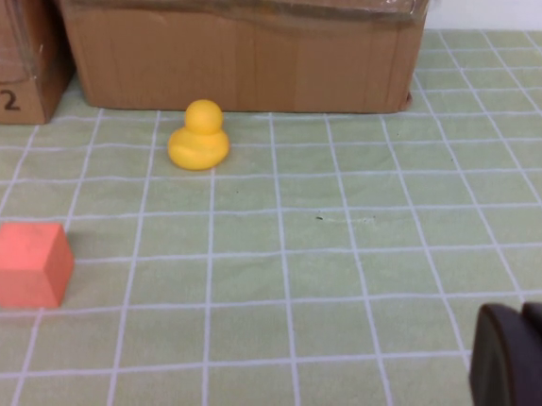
**Question:** In a mirror-image copy of the picture, is the yellow duck farther left than the orange cube at pixel x=30, y=254?
**Answer:** Yes

**Question:** If the yellow duck and the orange cube at pixel x=30, y=254 were swept rightward together in the camera's view, which of the yellow duck or the orange cube at pixel x=30, y=254 would be at the back, liable to be bumped from behind?
**Answer:** The orange cube

**Question:** After applying np.flipud to the image, which would appear higher, the yellow duck or the orange cube at pixel x=30, y=254?
**Answer:** The orange cube

